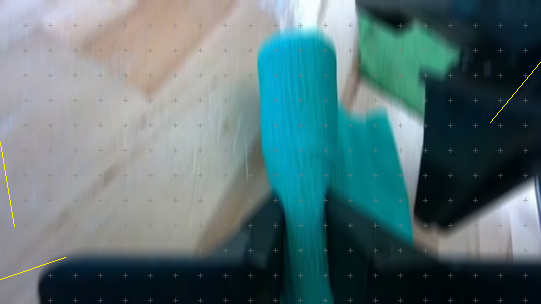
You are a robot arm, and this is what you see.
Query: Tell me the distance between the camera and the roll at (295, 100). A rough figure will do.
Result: 0.09 meters
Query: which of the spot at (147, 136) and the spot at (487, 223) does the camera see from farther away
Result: The spot at (487, 223)
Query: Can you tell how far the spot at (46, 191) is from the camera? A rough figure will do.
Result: 0.08 meters
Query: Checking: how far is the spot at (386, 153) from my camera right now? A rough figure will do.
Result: 0.15 meters
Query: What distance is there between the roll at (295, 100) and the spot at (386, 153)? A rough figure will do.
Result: 0.08 meters
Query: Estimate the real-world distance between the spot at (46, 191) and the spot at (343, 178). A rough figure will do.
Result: 0.11 meters
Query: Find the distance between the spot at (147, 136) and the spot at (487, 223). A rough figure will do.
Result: 0.23 meters
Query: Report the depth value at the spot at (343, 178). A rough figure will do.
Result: 0.13 meters
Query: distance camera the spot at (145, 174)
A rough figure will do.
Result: 0.09 meters
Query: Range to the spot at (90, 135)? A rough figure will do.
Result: 0.09 meters
